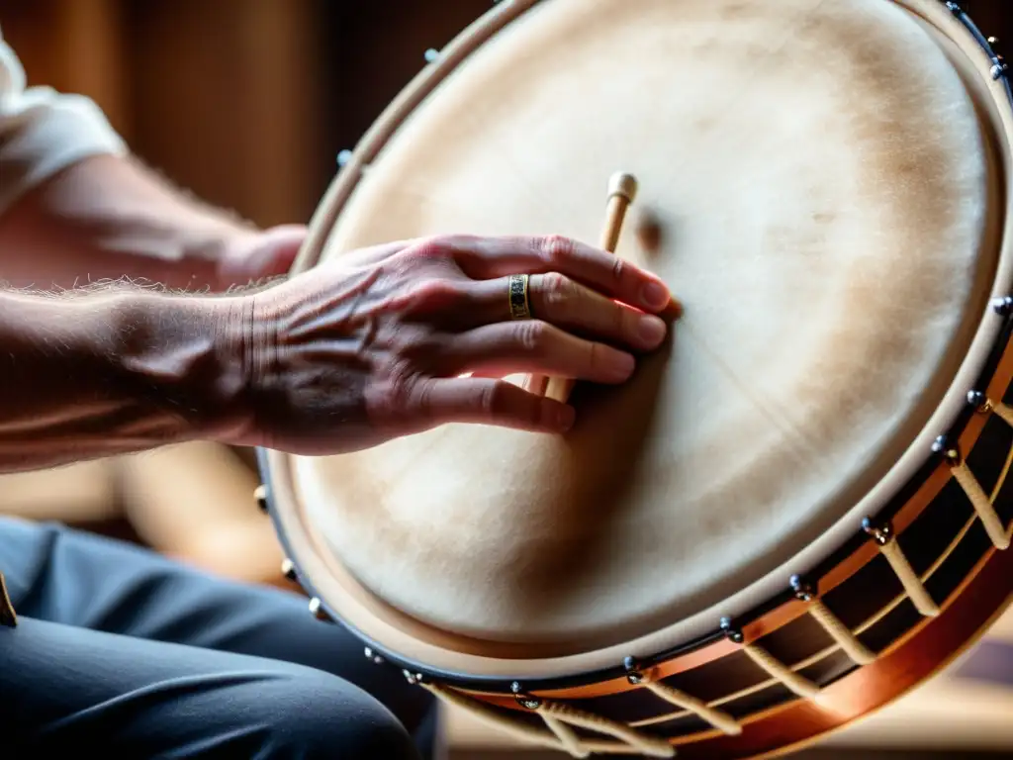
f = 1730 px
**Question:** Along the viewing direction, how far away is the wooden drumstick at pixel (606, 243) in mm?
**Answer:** ~747 millimetres

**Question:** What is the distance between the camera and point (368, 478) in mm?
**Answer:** ~786 millimetres

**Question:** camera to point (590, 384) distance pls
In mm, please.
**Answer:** ~735 millimetres

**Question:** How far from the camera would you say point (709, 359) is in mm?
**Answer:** ~713 millimetres

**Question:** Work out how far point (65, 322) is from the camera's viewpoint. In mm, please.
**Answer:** ~708 millimetres

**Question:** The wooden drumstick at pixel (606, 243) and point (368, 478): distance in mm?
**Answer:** ~153 millimetres

